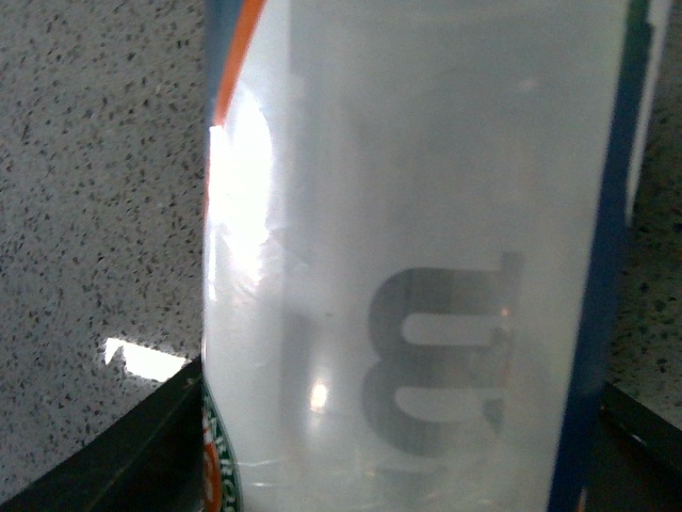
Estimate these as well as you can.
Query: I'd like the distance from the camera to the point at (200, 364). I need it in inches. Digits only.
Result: 3.4
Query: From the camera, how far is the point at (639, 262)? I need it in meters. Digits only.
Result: 0.104
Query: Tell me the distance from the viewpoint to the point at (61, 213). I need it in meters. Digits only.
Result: 0.154
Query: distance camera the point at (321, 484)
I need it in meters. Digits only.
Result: 0.062
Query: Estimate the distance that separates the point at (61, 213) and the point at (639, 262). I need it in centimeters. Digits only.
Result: 18.5
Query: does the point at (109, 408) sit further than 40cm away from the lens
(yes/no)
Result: no
